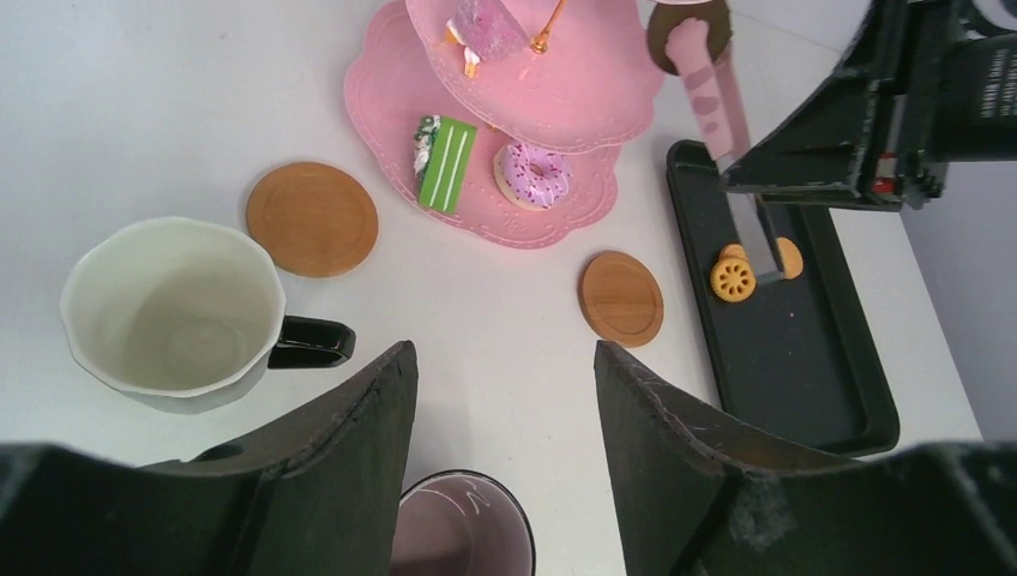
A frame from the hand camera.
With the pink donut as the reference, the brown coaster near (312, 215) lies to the left in the picture.
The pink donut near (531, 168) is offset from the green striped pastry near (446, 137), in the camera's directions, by 67 millimetres right, 11 millimetres down and 53 millimetres forward.
